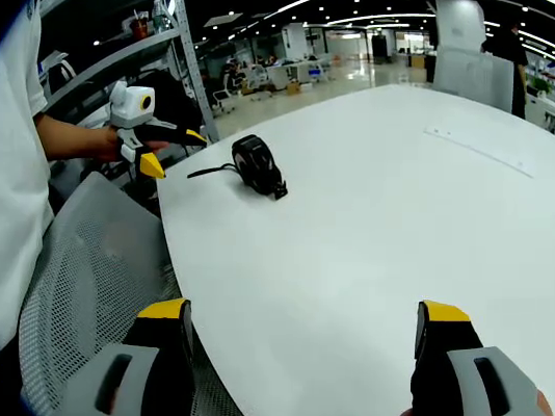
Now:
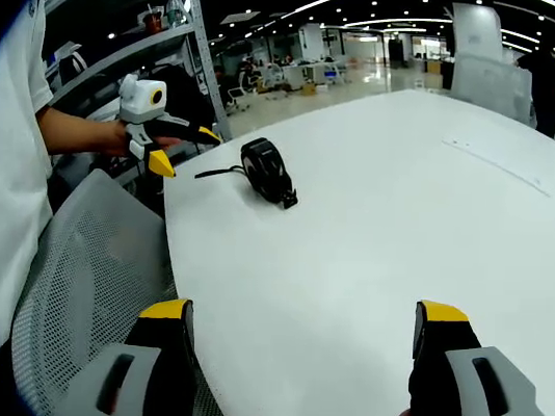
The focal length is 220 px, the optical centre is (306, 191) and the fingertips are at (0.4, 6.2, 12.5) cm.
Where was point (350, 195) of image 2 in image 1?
[337, 184]
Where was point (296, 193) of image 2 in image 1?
[285, 184]
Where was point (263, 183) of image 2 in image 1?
[255, 177]
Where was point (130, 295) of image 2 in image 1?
[132, 294]
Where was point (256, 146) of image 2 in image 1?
[246, 142]
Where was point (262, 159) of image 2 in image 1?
[253, 154]
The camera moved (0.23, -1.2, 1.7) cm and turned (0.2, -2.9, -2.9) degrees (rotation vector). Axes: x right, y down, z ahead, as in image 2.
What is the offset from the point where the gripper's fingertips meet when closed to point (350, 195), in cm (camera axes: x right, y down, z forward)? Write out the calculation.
In image 1: (337, 184)
Lens distortion: small
Without the rotation = (337, 184) rotated by (-0.2, 2.9, 2.9) degrees = (349, 187)
Parallax in y = 187 - 195 = -8 px, too small to triangulate
Estimated depth ≈ 30.6 cm
Right of the camera ≈ 6.2 cm
Down from the camera ≈ 0.4 cm
Offset = (right, down, depth) - fingertips = (6.2, 0.4, 30.6) - (0.4, 6.2, 12.5) = (5.8, -5.8, 18.1) cm
Is that point where the fingertips would close? no
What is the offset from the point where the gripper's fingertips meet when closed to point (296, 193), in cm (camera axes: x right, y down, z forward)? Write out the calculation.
In image 1: (285, 184)
Lens distortion: small
Without the rotation = (285, 184) rotated by (-0.2, 2.9, 2.9) degrees = (297, 184)
Parallax in y = 184 - 193 = -9 px, too small to triangulate
Estimated depth ≈ 33.5 cm
Right of the camera = (x - centre x) * depth / focal length = (296 - 306) * 33.5 / 220 = -1.5 cm
Down from the camera = (y - centre y) * depth / focal length = (193 - 191) * 33.5 / 220 = 0.3 cm
Offset = (right, down, depth) - fingertips = (-1.5, 0.3, 33.5) - (0.4, 6.2, 12.5) = (-1.9, -5.9, 21.0) cm
Is that point where the fingertips would close? no
